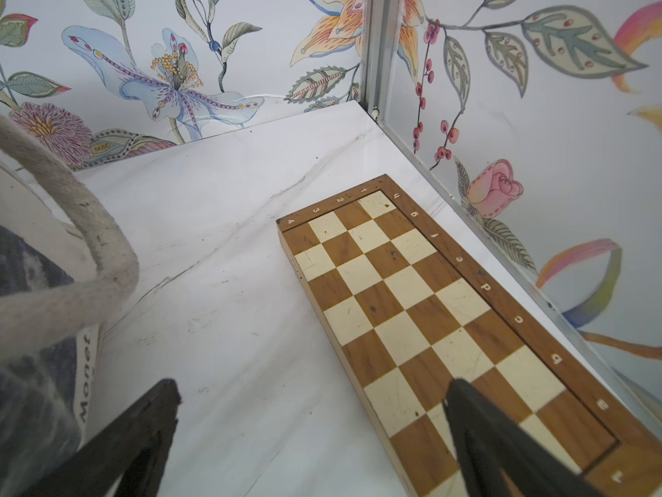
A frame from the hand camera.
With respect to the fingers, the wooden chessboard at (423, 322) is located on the right.
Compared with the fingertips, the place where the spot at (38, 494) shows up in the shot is lower.
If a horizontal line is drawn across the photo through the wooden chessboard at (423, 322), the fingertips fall below it.
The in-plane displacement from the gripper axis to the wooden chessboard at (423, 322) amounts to 7 centimetres right and 4 centimetres down.
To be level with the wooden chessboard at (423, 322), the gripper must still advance 8 centimetres.
